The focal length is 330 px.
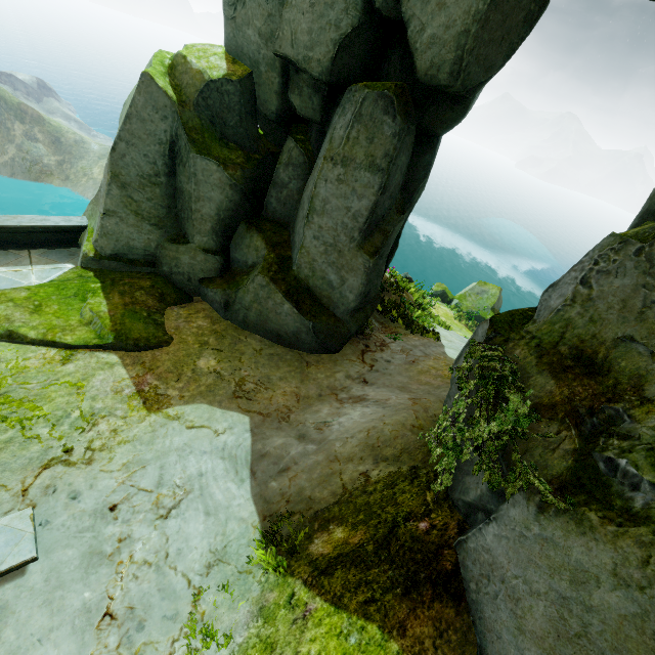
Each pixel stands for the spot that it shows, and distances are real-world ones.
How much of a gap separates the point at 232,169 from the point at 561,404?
31.0 feet

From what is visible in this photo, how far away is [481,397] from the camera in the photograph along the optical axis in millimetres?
4457

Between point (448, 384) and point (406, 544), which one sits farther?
point (448, 384)

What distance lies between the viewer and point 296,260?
9.38 meters

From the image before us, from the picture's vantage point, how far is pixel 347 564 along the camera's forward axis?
472 cm

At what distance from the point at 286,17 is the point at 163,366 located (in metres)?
8.79

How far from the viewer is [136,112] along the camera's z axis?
8508 mm

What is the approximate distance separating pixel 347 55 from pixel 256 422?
347 inches

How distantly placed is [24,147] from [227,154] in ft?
133

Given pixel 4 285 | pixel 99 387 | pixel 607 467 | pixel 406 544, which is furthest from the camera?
pixel 4 285

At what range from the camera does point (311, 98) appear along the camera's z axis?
8.92 m

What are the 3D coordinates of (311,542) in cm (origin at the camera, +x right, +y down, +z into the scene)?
(-26, 350, 532)

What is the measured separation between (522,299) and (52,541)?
8495 centimetres

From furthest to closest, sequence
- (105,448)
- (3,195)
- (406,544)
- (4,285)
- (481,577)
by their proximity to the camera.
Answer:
(3,195) → (4,285) → (105,448) → (406,544) → (481,577)

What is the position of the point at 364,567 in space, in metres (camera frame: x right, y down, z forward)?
(0.52, 3.37, 4.59)

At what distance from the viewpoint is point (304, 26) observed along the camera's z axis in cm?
751

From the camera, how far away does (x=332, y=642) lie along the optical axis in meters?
4.14

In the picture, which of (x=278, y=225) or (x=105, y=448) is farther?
(x=278, y=225)

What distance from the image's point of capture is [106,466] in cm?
604

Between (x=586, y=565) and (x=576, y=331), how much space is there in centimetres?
272

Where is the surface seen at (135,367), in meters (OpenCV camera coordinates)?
(-4.56, 0.96, 7.78)

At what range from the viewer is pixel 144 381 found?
7586 mm

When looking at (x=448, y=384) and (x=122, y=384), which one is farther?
(x=448, y=384)
